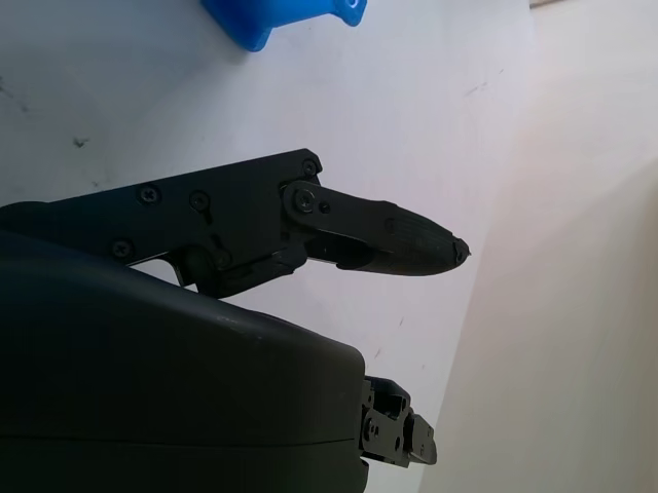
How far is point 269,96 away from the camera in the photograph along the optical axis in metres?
0.24

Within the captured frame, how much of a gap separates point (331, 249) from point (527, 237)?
558 millimetres

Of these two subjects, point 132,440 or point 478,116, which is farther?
point 478,116

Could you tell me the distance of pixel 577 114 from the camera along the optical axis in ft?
2.07

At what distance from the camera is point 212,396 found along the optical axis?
0.06 metres

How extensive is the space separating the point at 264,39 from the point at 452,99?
28.7 cm

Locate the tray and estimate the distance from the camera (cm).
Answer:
(279, 19), 20.0 cm

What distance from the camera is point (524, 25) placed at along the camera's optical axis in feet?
2.10

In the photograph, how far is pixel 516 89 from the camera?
0.63m

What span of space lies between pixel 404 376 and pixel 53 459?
0.39 meters

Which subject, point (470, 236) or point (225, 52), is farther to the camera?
point (470, 236)

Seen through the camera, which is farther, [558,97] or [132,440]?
[558,97]

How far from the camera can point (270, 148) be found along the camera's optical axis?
0.24 metres

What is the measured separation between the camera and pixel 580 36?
0.67 metres

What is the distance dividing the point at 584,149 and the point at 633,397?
356mm

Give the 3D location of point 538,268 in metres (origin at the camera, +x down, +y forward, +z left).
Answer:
(0.030, 0.568, -0.283)

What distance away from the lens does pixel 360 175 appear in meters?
0.32

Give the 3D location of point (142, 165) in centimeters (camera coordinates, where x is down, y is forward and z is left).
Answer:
(-3.7, 18.2, 8.8)
